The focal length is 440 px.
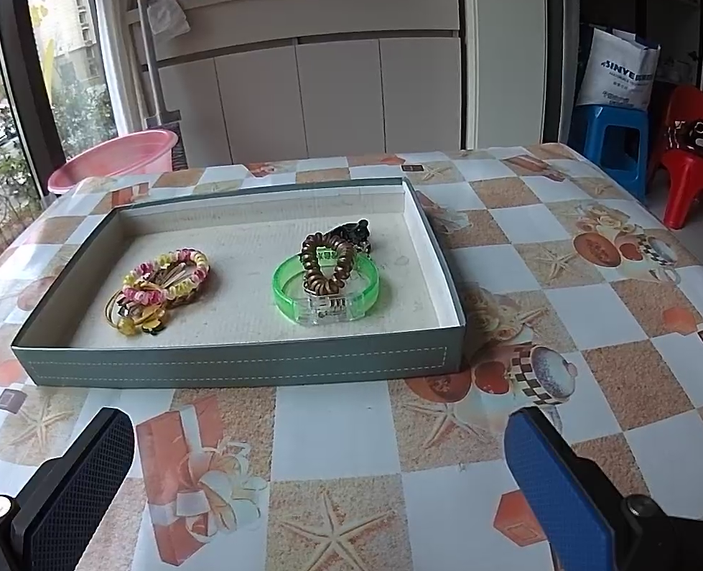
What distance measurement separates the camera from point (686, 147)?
136.4 centimetres

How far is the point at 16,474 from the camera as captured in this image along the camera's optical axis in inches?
7.33

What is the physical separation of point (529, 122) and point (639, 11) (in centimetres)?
91.7

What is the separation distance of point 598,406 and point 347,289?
0.186 m

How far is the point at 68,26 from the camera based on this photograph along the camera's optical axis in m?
1.089

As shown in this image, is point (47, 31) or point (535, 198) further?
point (47, 31)

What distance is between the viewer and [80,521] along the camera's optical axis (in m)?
0.066

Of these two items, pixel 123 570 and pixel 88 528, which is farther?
pixel 123 570

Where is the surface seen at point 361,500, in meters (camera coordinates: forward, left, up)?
(0.188, -0.006, -0.100)

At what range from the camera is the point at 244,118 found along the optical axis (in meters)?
1.484

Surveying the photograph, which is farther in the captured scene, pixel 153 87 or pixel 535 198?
pixel 153 87

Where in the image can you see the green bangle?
(365, 293)

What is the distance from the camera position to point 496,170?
0.483 metres

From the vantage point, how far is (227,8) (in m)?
1.233

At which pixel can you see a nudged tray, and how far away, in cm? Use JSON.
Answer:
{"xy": [243, 363], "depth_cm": 23.5}

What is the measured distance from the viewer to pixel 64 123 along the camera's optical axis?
3.731ft

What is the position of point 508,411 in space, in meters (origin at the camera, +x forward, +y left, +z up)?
(0.224, -0.087, -0.068)

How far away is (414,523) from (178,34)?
1.561 m

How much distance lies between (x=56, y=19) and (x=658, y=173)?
2.483m
